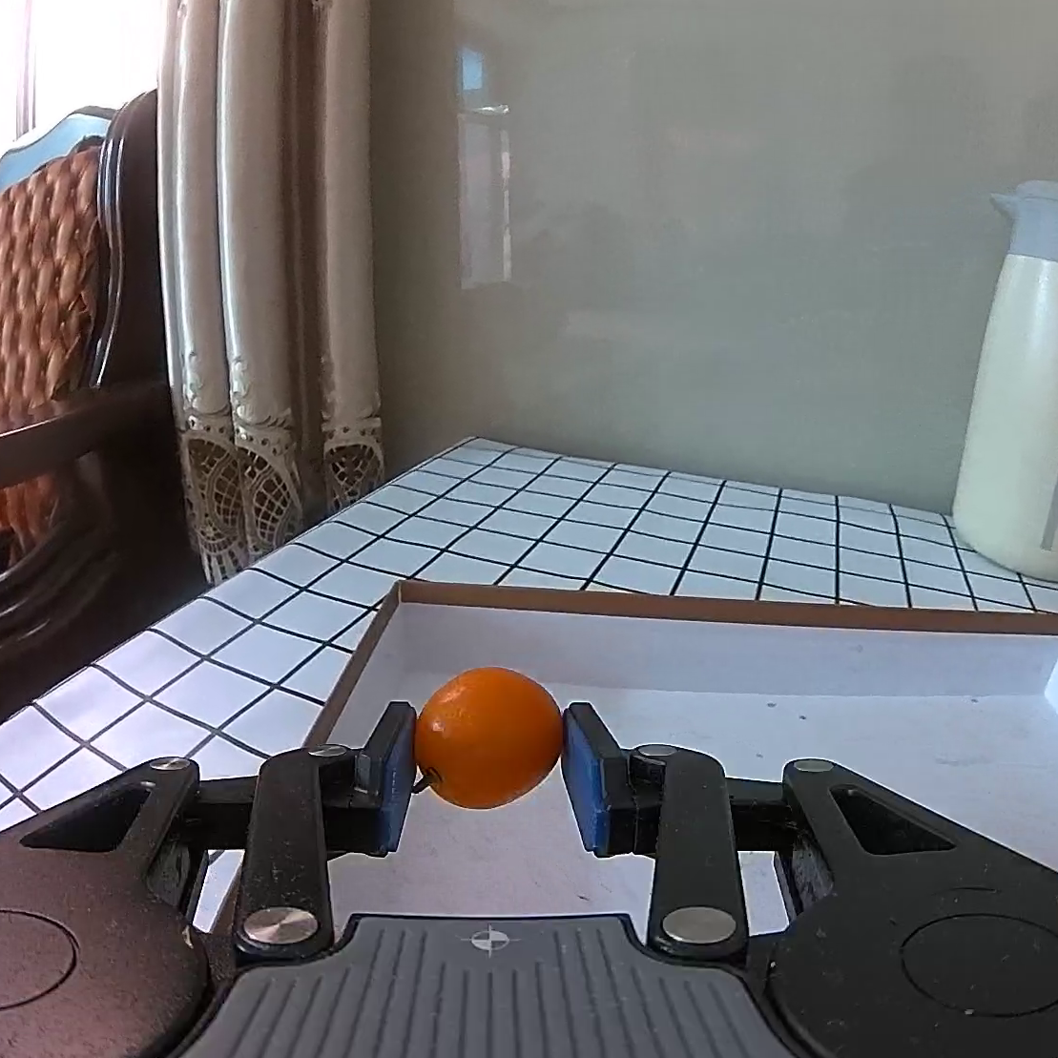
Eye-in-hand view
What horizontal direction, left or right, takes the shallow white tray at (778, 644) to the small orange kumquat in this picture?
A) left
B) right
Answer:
A
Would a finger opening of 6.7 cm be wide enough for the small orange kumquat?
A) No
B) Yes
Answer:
B
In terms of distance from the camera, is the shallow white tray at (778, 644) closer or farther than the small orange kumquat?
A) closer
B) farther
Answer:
B
